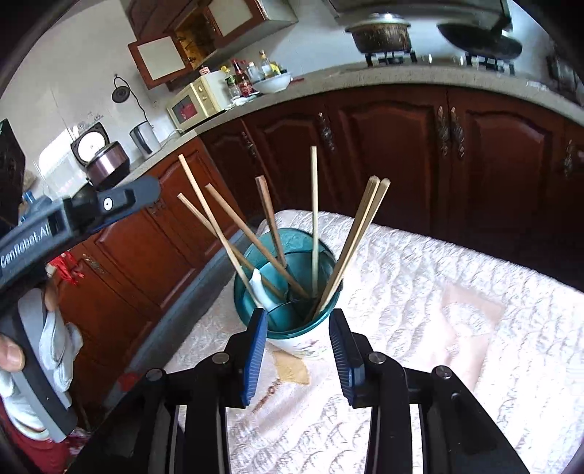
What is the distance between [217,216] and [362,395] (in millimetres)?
1400

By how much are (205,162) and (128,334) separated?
43.59 inches

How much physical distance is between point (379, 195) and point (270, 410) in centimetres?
28.6

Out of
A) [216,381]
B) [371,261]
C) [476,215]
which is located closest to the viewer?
[216,381]

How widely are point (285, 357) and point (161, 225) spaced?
1.07m

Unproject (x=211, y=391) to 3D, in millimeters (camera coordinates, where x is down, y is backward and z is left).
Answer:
(44, -62, 28)

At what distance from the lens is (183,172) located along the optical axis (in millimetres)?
1066

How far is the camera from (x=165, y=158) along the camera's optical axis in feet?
3.14

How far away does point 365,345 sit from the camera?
8.9cm

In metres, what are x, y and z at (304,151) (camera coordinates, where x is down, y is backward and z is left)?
(-0.434, -0.826, -0.041)

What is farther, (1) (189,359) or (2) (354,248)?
(1) (189,359)

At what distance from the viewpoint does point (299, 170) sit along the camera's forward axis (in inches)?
36.48

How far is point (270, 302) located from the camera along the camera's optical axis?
0.27m

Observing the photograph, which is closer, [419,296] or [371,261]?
[419,296]

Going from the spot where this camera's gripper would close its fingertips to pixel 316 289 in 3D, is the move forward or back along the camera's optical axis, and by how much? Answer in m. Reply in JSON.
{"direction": "forward", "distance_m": 0.142}

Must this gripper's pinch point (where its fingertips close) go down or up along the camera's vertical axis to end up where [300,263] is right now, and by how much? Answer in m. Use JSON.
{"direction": "up", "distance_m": 0.032}

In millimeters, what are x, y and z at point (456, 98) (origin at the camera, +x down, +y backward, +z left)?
(-432, -364, -432)

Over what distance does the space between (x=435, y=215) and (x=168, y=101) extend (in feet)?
6.33

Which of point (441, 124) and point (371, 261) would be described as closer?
point (371, 261)

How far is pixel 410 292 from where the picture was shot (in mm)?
290

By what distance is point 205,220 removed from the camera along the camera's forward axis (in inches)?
8.53

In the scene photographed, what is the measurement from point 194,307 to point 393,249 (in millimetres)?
1246

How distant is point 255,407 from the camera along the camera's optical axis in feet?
0.86

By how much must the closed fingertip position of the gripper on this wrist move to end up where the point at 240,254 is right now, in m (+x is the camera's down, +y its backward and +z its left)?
(-0.043, -0.122, 0.063)

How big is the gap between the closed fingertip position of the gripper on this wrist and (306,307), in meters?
0.12

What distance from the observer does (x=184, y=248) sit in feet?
3.94

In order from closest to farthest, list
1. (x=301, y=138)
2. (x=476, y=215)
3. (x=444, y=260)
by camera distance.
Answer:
1. (x=444, y=260)
2. (x=476, y=215)
3. (x=301, y=138)
